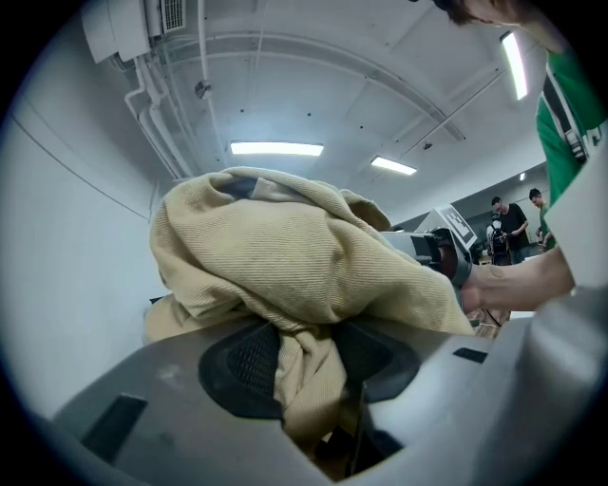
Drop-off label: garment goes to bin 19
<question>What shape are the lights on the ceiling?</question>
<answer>The ceiling lights are long, thin rectangles.</answer>
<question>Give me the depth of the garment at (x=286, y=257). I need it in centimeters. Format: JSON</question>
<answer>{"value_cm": 9}</answer>
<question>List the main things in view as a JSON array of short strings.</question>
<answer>["bunched-up fabric", "gripper", "person's arm", "ceiling lights", "pipes", "wall", "people in the background"]</answer>
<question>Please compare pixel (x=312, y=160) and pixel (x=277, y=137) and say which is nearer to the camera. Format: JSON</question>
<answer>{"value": "pixel (x=277, y=137)"}</answer>
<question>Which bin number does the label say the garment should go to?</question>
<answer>The label says the garment should go to bin 19.</answer>
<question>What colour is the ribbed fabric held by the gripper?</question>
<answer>Pale yellow or beige</answer>
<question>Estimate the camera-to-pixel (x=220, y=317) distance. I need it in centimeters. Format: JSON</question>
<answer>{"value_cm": 8}</answer>
